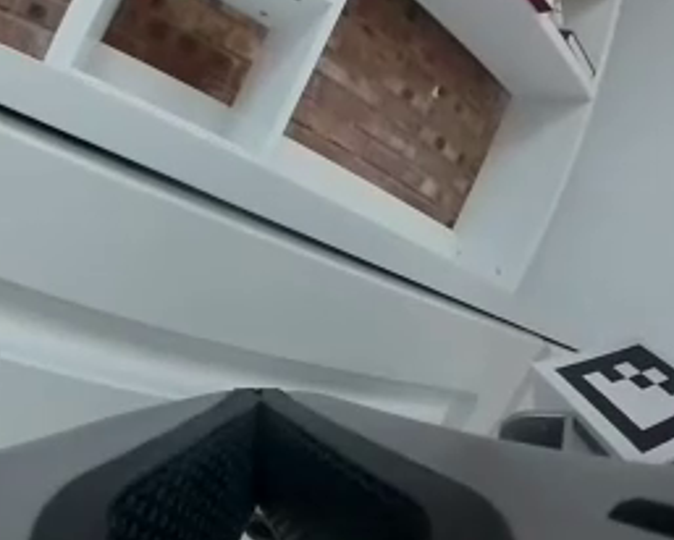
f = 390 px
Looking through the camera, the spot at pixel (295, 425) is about 9.8 cm away.
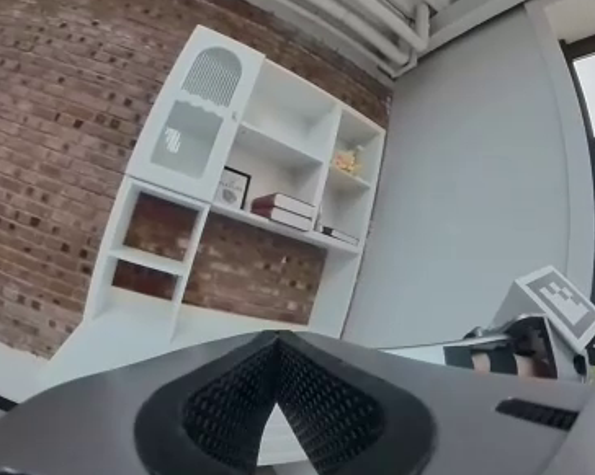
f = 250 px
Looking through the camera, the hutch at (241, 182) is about 108.0 cm away.
